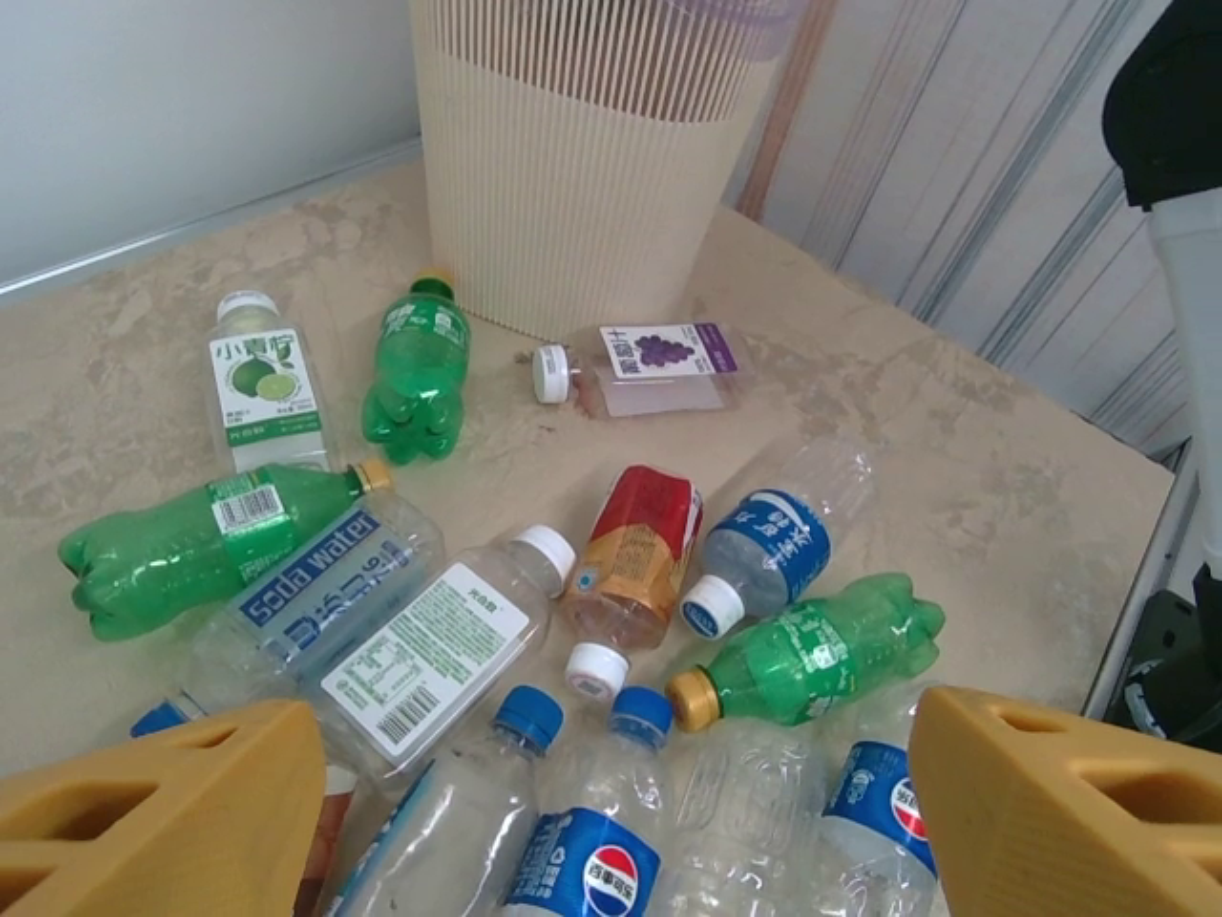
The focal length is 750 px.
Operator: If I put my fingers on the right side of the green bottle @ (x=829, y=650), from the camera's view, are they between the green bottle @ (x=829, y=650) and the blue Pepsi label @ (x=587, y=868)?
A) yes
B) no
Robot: B
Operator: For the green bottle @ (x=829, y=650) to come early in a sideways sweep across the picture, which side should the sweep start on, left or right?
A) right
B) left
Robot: A
